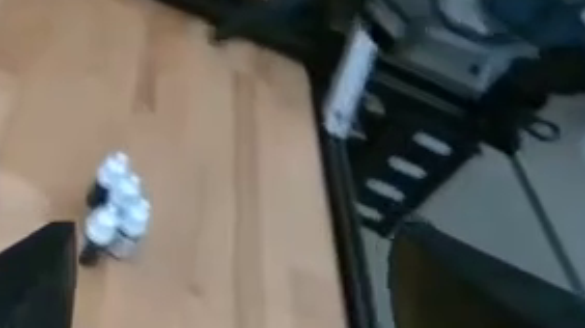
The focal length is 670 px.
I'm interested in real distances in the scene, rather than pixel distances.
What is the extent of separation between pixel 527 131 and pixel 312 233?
394mm

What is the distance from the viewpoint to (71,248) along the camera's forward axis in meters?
0.097

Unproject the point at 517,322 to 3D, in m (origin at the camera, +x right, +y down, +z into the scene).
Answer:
(0.023, 0.017, 0.076)

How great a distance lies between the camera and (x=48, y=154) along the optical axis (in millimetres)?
462

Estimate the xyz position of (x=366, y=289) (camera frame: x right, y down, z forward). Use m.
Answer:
(0.053, 0.097, 0.546)

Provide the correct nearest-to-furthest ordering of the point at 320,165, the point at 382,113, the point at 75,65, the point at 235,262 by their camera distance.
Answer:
the point at 235,262 → the point at 75,65 → the point at 320,165 → the point at 382,113

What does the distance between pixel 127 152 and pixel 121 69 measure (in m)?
0.102

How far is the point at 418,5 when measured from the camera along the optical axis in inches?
13.15

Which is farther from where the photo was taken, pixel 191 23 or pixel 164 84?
pixel 191 23

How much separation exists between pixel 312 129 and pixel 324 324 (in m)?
0.231

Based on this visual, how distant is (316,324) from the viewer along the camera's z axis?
0.500m

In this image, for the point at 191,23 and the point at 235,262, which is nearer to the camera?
the point at 235,262

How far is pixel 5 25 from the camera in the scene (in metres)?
0.529

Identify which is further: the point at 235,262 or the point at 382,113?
the point at 382,113

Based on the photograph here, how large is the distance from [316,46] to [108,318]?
442 mm

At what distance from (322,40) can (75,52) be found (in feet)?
0.966

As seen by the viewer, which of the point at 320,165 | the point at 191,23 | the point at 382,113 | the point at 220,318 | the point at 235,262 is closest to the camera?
the point at 220,318

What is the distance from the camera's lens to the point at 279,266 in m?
0.518

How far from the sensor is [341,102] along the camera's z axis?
69.9 cm

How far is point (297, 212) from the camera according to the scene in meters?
0.577

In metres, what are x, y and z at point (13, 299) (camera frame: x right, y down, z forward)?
(-0.032, 0.016, 0.072)

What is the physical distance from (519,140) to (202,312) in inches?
21.09

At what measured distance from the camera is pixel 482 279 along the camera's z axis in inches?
3.50
